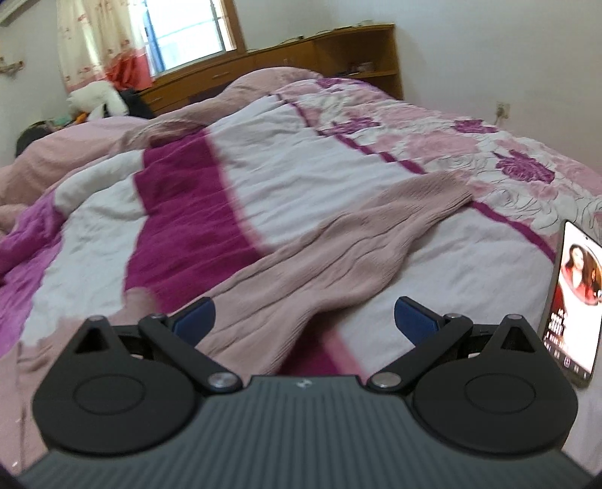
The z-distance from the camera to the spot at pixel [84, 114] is 64.0 in.
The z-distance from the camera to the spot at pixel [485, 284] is 7.3 in.
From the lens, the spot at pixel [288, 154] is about 17.4 in away.
